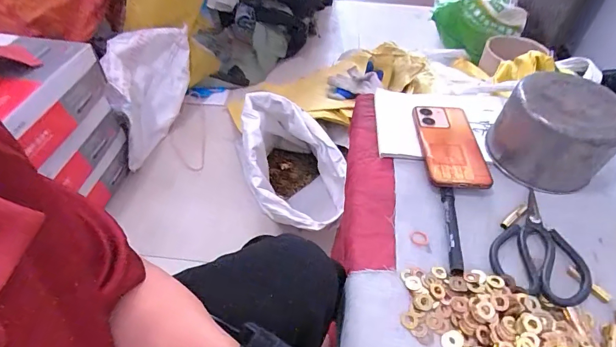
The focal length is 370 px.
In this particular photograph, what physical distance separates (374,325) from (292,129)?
1.702 feet

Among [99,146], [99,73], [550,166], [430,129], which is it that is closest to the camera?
[550,166]

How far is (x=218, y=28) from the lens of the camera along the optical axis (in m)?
1.303

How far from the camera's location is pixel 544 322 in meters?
0.346

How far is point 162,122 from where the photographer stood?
105.9 cm

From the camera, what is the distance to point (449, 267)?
39.9 centimetres

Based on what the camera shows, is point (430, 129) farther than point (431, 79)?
No

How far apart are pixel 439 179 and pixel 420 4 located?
1273mm

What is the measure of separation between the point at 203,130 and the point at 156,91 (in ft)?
0.552

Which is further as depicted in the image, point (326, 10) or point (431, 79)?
point (326, 10)

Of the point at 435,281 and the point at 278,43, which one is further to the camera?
the point at 278,43

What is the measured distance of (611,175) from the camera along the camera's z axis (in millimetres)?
469

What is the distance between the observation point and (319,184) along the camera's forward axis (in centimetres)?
93.7

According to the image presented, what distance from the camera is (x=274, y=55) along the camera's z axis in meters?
1.250

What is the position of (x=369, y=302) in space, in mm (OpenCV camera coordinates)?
(61, 129, 375)

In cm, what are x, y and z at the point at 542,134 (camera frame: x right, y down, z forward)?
(27.0, -4.5, 43.0)

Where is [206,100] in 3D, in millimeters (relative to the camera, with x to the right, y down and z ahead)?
(-322, -232, 1181)

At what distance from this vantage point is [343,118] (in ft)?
3.077

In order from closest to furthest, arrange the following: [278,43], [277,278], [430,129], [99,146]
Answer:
[277,278] → [430,129] → [99,146] → [278,43]

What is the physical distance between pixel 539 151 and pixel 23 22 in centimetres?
104.3

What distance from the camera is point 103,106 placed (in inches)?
35.17

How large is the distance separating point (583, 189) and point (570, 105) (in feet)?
0.356

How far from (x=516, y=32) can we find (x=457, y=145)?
95.0cm
